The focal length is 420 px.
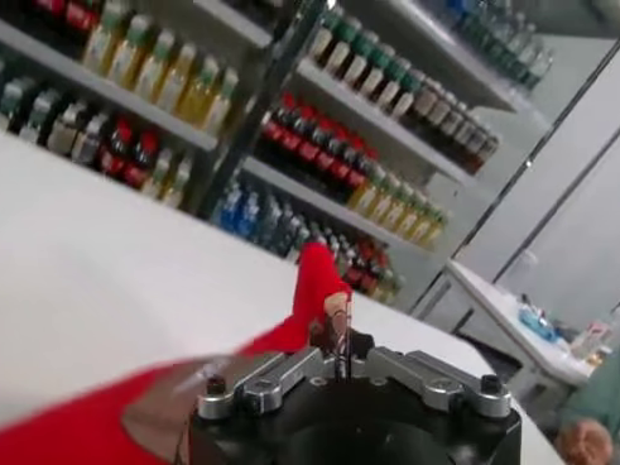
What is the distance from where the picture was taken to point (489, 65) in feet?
4.857

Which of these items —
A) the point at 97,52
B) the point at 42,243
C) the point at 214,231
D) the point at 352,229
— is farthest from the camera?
the point at 352,229

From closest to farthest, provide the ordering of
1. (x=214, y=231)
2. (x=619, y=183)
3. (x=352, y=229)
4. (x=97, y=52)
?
(x=214, y=231), (x=97, y=52), (x=352, y=229), (x=619, y=183)

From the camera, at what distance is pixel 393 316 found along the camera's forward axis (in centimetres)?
74.4

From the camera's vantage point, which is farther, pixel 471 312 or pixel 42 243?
pixel 471 312

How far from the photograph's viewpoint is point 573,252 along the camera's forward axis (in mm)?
2700

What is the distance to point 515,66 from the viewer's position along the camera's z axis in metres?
1.492

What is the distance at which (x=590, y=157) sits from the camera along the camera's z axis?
8.004ft

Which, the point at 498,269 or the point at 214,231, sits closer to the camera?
the point at 214,231

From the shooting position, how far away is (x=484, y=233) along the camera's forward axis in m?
2.526

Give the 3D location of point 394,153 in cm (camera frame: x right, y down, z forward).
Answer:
(37.9, -35.2, 186.5)

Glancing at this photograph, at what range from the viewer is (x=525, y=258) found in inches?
62.87

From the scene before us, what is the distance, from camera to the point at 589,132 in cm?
235.8

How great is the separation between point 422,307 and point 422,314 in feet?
0.088

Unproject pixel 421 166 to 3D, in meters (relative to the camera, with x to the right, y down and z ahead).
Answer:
(0.516, -0.306, 1.931)

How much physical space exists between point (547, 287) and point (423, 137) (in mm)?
1876

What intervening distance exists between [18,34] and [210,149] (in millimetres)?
560

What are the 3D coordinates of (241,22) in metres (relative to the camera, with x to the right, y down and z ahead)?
(-0.195, -0.600, 1.198)

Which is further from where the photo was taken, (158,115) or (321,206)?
(321,206)

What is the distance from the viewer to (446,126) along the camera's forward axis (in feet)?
5.044

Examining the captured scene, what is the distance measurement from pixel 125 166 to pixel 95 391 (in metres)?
1.137

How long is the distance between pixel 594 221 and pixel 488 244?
0.719 m

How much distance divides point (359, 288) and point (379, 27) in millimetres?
1006
